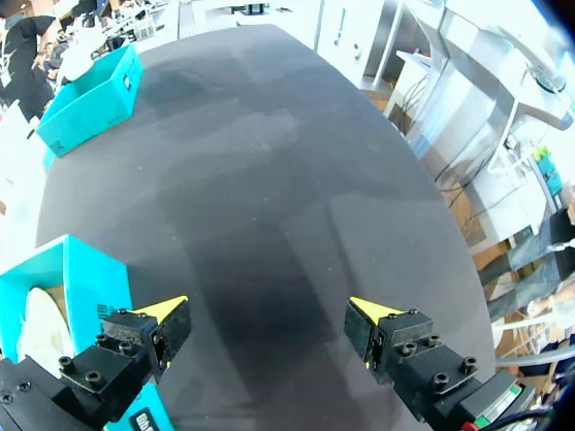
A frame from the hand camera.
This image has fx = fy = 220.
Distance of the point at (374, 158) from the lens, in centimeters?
approx. 42.5 cm
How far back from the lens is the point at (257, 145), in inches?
approx. 16.1 in
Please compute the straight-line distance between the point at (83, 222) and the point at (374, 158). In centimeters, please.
approx. 62.8 cm
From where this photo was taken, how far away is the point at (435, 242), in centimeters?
approx. 35.5 cm
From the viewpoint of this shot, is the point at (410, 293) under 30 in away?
yes
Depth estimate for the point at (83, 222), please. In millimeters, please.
approx. 302 mm
